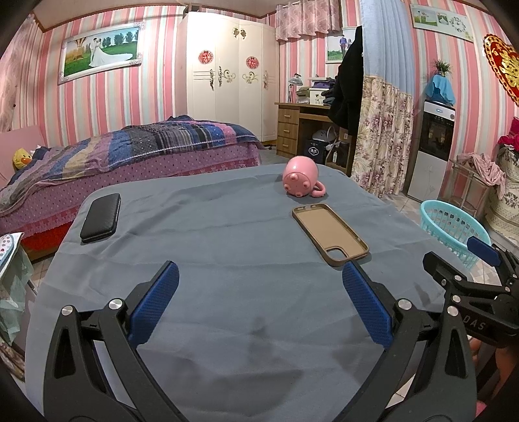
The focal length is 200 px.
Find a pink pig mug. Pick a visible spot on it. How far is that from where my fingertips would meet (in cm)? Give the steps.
Where the fingertips would meet: pixel (259, 258), depth ~ 13.1 cm
Pink pig mug: pixel (301, 172), depth ~ 40.4 cm
Forward = object depth - fingertip depth = 40.4 - 13.1 = 27.3 cm
Right of the fingertips ~ 8.8 cm
Down from the fingertips ~ -10.5 cm
Total distance = sqrt(forward**2 + right**2 + down**2) = sqrt(27.3**2 + 8.8**2 + (-10.5)**2) = 30.5 cm
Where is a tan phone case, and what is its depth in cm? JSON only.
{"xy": [328, 232], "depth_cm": 31.3}
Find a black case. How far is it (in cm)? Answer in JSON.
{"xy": [100, 224], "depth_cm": 28.7}
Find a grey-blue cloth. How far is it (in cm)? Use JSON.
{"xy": [260, 333], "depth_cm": 16.9}
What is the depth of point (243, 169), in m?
0.546
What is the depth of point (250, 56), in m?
2.399
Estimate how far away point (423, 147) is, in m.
1.390
